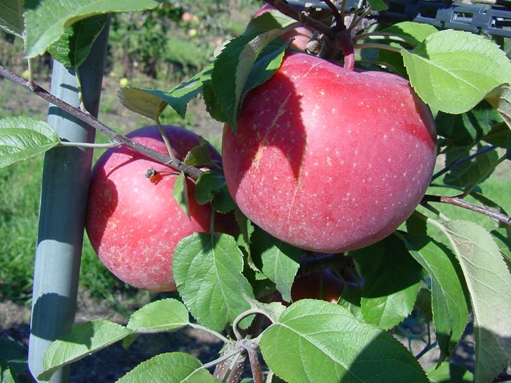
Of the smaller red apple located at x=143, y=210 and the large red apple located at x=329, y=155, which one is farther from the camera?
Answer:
the smaller red apple
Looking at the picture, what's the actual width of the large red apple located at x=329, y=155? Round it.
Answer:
3 inches
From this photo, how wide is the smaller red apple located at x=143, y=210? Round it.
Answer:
3 inches
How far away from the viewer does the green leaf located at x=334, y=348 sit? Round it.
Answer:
13 inches
